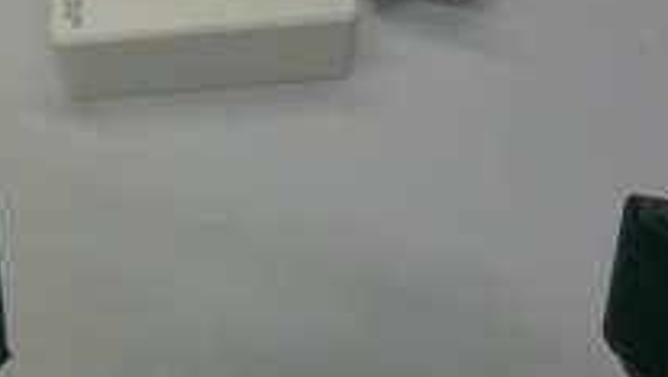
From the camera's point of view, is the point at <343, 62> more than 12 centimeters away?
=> yes
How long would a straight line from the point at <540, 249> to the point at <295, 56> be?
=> ~8.5 centimeters
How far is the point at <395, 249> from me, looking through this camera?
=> ~18.5 centimeters
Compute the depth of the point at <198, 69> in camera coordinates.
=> ~19.9 centimeters
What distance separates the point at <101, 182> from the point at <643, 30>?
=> ~17.8 centimeters
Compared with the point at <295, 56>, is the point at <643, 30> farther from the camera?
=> yes
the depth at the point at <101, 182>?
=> ~18.5 centimeters
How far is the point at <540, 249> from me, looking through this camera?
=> ~19.0 centimeters
